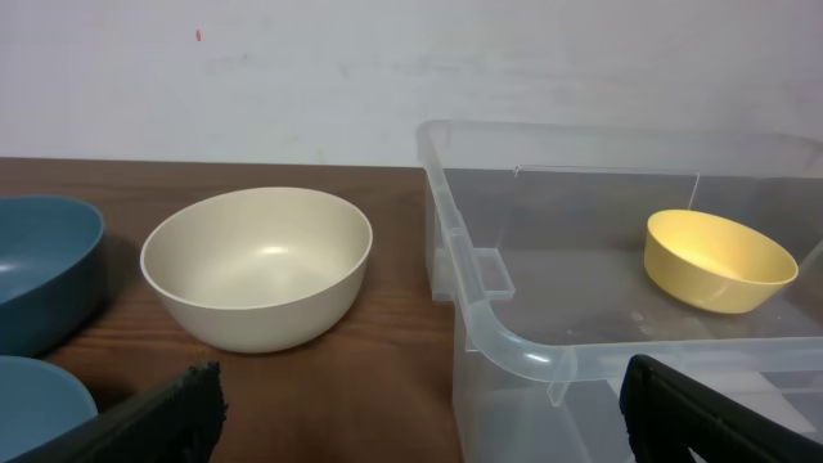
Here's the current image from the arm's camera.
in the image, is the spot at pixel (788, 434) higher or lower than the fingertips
Lower.
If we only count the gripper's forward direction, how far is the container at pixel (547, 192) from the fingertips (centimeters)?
Roughly 29.7 cm.
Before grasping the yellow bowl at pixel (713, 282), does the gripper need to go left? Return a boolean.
False
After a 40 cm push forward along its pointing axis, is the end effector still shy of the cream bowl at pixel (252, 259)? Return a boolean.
False
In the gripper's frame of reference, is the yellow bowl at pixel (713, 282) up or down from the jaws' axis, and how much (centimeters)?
Down by 10.8 cm.
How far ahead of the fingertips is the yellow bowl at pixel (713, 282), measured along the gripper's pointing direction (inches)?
Roughly 8.2 in.
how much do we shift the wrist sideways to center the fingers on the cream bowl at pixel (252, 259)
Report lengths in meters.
Left by 0.144 m.
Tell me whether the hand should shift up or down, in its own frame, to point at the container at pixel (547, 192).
Down.
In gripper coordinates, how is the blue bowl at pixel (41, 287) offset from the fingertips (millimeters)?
Left by 227 mm, then down by 69 mm, then forward by 141 mm.
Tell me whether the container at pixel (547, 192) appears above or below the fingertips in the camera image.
Above.
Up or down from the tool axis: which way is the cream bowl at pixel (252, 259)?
Down.
